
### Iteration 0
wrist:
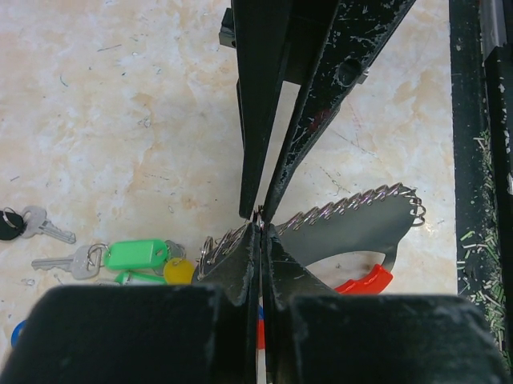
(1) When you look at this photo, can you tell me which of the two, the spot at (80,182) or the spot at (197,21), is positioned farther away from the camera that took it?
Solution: spot at (197,21)

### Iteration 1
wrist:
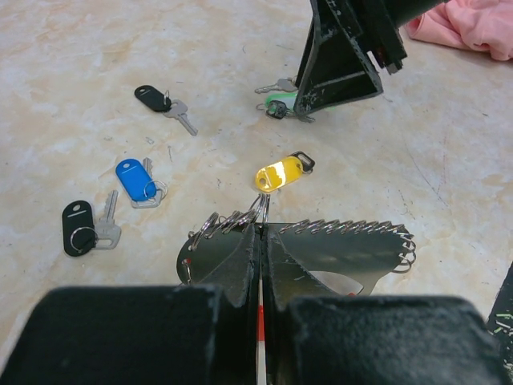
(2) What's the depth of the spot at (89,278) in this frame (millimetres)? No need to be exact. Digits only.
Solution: 220
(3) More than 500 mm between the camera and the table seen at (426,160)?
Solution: nope
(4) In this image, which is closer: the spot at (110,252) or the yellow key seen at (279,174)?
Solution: spot at (110,252)

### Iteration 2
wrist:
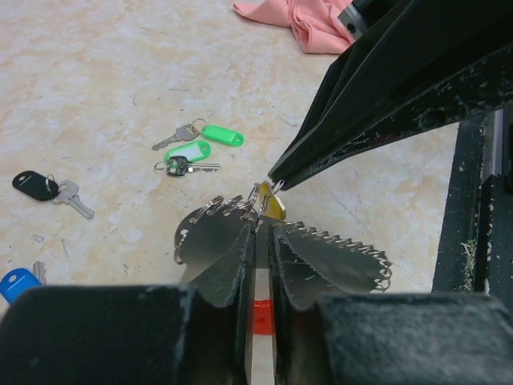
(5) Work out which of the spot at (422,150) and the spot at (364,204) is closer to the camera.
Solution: spot at (364,204)
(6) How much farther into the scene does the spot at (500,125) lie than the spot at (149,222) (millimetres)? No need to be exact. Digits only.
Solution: 118
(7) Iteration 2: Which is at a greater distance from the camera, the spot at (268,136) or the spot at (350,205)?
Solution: spot at (268,136)

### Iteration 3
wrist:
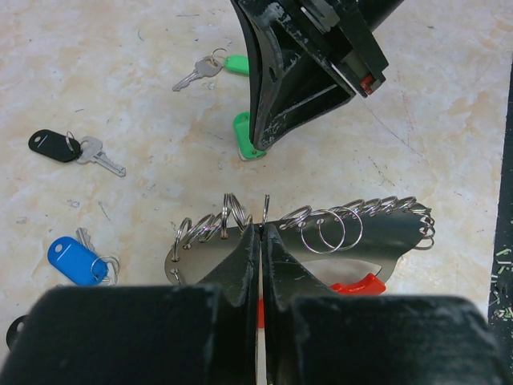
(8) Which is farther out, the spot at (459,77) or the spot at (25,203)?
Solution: spot at (459,77)
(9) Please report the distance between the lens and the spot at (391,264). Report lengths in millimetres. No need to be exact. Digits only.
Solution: 196
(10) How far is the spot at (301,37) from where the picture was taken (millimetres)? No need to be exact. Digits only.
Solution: 146
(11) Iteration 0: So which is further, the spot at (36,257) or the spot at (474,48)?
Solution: spot at (474,48)
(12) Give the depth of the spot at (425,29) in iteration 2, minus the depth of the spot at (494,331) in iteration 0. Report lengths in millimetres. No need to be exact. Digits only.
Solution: -122
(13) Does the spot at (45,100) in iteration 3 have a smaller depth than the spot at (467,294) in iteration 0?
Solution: nope
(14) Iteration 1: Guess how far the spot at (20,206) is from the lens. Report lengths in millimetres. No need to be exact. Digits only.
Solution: 245
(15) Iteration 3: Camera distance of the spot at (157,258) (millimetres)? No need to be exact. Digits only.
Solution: 225
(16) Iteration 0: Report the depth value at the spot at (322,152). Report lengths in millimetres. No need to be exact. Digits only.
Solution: 263
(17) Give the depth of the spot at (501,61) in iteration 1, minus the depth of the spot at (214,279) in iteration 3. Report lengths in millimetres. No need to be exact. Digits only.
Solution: 367
